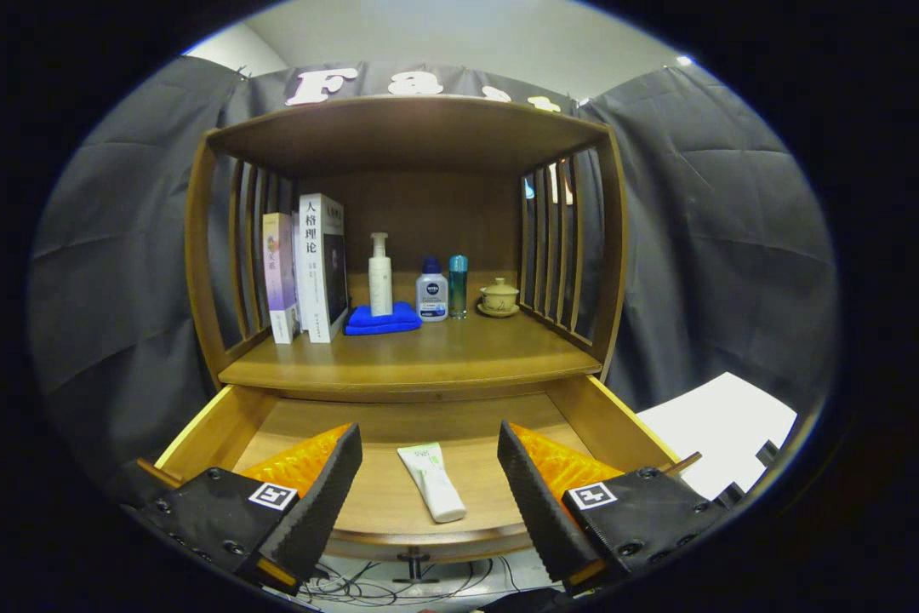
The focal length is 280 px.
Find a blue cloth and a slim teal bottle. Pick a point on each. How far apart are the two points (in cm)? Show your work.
Blue cloth: at (404, 320), depth ≈ 48.9 cm
Slim teal bottle: at (457, 262), depth ≈ 52.7 cm
Offset in the image plane ≈ 16.0 cm
Depth offset = 52.7 - 48.9 = 3.8 cm
Distance = sqrt(offset in the image plane^2 + depth offset^2) = sqrt(16.0^2 + 3.8^2) = 16.4 cm
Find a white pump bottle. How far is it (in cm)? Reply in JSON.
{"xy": [378, 262], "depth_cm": 50.8}
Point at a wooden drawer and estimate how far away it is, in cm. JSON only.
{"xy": [253, 422], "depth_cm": 32.3}
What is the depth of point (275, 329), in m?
0.409
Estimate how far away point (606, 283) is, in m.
0.320
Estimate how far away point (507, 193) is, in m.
0.587
